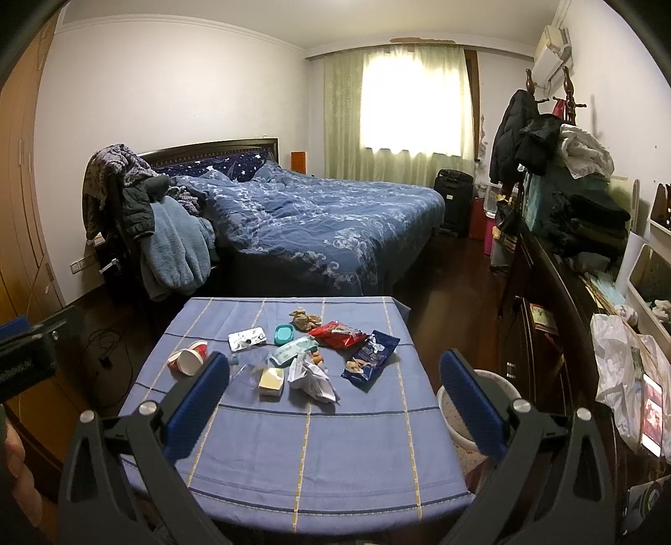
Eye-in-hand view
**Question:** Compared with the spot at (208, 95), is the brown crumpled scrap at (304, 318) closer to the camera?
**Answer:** Yes

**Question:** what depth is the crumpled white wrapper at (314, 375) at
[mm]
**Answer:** Around 401 millimetres

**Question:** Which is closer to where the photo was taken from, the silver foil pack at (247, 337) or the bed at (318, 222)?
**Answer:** The silver foil pack

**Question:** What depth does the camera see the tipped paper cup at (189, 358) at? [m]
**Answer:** Around 0.409 metres

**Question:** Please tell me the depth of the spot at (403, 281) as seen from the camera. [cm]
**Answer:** Around 180.8 centimetres

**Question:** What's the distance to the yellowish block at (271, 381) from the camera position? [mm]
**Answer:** Around 399 millimetres

